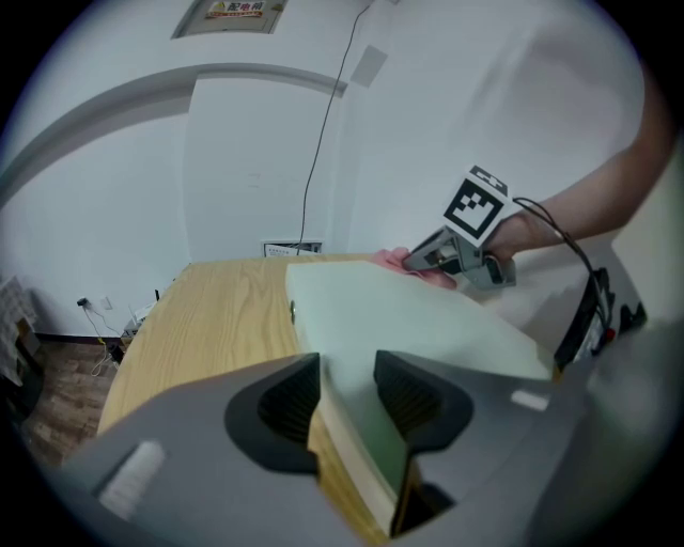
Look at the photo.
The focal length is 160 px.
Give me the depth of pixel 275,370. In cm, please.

7.2 centimetres

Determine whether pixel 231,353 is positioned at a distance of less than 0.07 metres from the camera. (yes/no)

no

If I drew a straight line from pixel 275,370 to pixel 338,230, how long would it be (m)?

0.782 metres

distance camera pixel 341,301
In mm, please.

150 millimetres

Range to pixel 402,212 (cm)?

49.2 centimetres

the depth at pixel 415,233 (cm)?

45.6 centimetres

